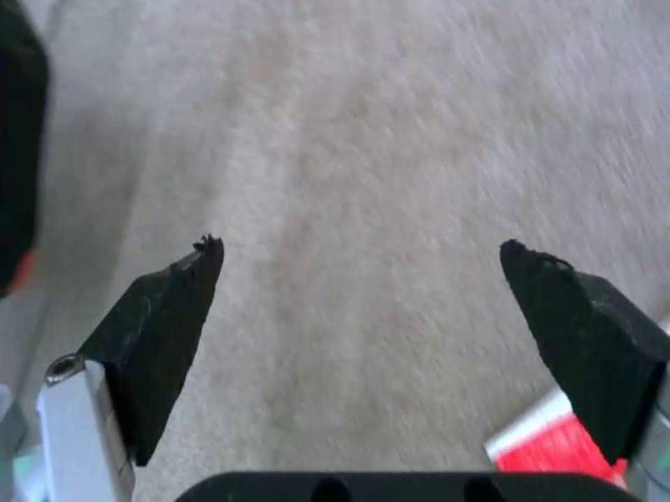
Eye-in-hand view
camera range gap point (193, 475) over point (453, 366): 1.5 inches
point (69, 249) distance from lens: 15.5 inches
point (606, 271) camera distance: 9.0 inches
